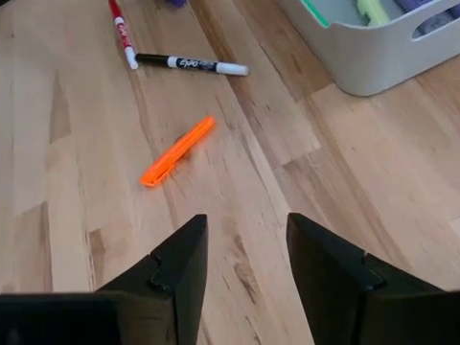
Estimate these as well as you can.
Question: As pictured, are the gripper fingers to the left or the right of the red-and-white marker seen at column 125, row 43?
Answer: right

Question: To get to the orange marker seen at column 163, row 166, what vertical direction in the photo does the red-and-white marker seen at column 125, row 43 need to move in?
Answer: down

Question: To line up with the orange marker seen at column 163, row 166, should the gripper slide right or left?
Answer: left

